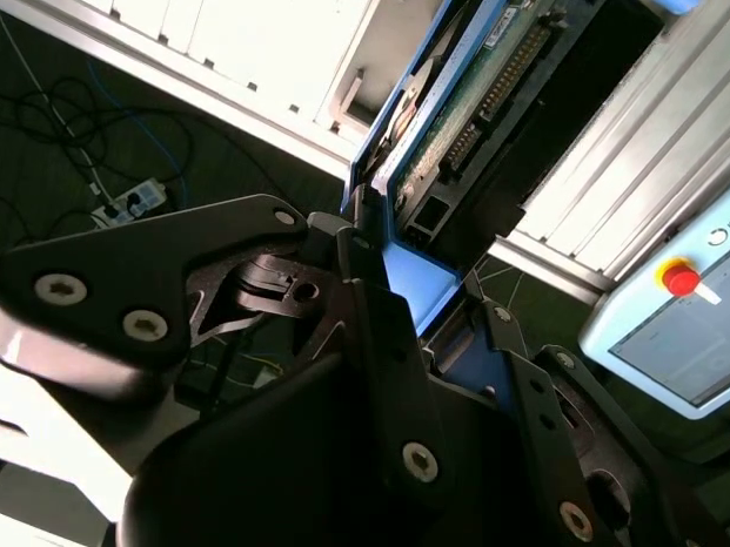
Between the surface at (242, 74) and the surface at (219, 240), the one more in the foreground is the surface at (219, 240).
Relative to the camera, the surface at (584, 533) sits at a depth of 7 centimeters.
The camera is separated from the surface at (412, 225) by 13 centimeters.
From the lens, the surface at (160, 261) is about 8 centimeters away.
